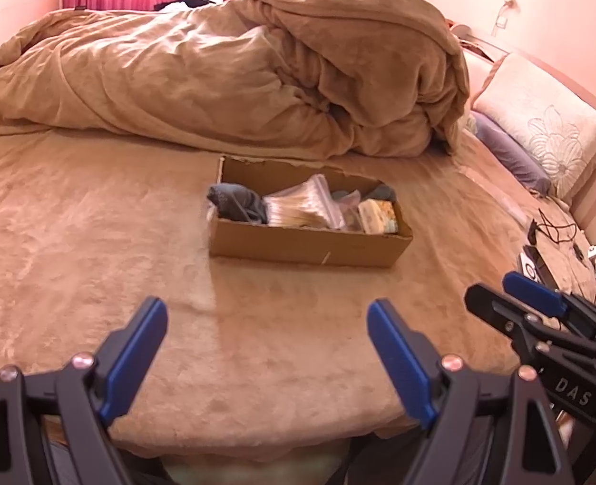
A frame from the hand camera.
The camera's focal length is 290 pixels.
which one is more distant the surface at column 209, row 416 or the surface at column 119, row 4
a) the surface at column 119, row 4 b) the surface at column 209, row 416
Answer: a
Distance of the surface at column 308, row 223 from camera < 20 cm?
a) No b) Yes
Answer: a
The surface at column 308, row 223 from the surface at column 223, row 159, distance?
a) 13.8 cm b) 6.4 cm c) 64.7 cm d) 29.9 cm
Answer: a
